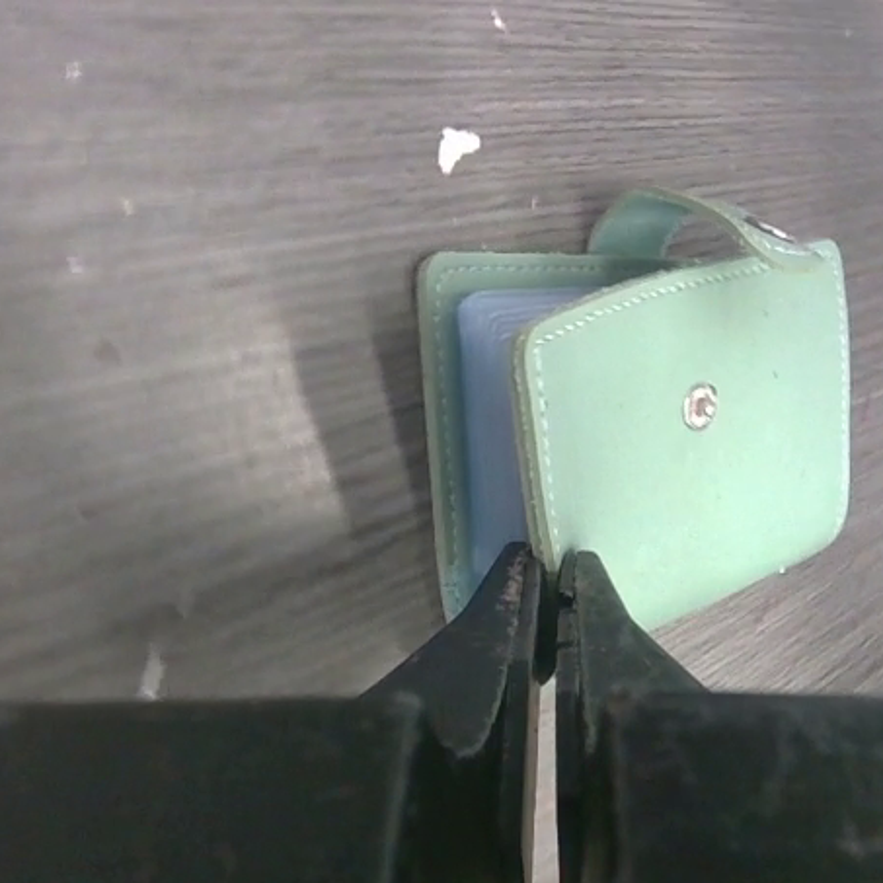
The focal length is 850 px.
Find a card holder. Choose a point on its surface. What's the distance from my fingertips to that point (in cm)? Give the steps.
Where the fingertips would meet: at (542, 574), depth ≈ 14.9 cm
Card holder: at (675, 390), depth ≈ 15.1 cm
Forward = object depth - fingertip depth = 15.1 - 14.9 = 0.2 cm
Right of the fingertips ≈ 2.4 cm
Down from the fingertips ≈ -3.3 cm
Total distance = √(forward² + right² + down²) = √(0.2² + 2.4² + (-3.3)²) = 4.1 cm
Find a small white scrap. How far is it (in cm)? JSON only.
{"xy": [462, 141], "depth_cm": 16.0}
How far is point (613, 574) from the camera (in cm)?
14.8
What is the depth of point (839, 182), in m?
0.24
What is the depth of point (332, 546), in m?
0.15
